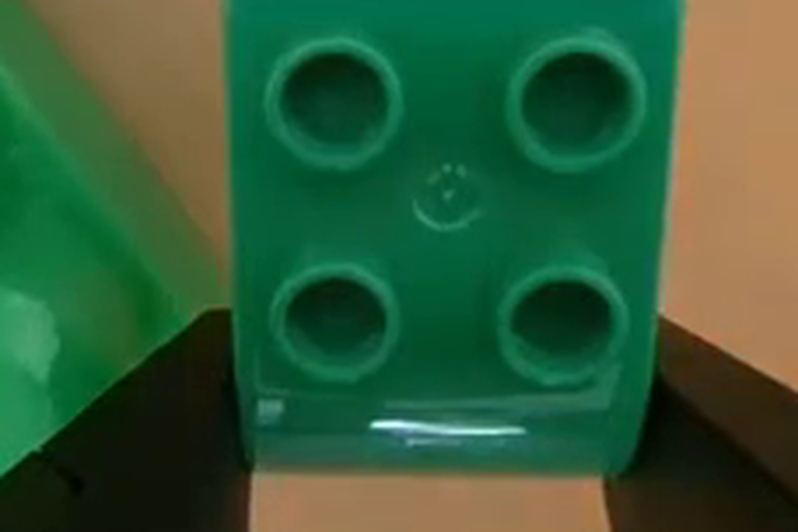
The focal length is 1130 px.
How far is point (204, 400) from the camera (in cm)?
8.2
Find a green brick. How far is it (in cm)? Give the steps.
Pixel: (456, 208)
Edges: (234, 215), (668, 219)
Size in the image = sqrt((668 - 234)**2 + (219 - 215)**2) = 434 px
True size ~ 3.1 cm
Depth = focal length * true size / size in the image = 1130 * 3.1 / 434 = 8.1 cm
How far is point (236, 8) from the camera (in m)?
0.08
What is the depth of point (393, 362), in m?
0.08
